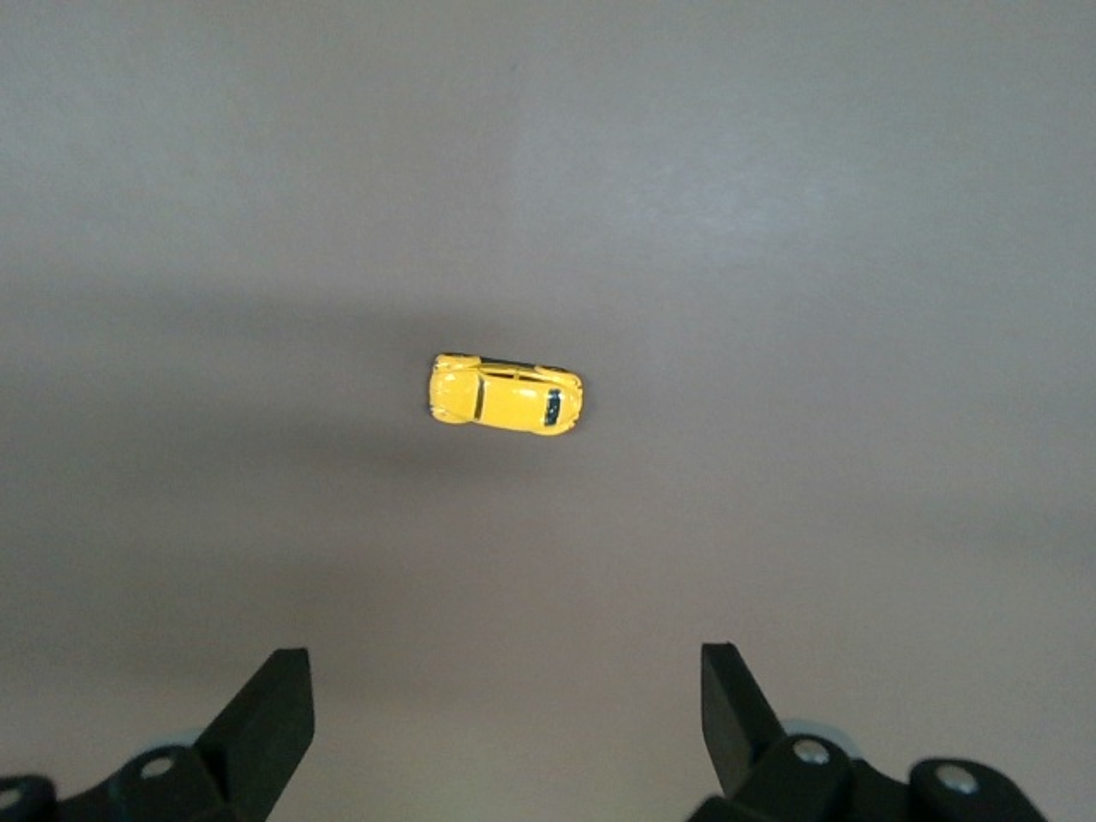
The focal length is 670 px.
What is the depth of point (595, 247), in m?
0.443
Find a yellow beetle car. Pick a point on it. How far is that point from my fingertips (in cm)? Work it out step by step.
Where the fingertips would meet: at (508, 654), depth ≈ 16.4 cm
Yellow beetle car: at (531, 398), depth ≈ 43.3 cm
Forward = object depth - fingertip depth = 43.3 - 16.4 = 26.9 cm
Right of the fingertips ≈ -0.3 cm
Down from the fingertips ≈ -7.0 cm
Distance = sqrt(forward^2 + right^2 + down^2) = sqrt(26.9^2 + (-0.3)^2 + (-7.0)^2) = 27.8 cm
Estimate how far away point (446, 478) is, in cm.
48.7
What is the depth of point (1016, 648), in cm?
50.8
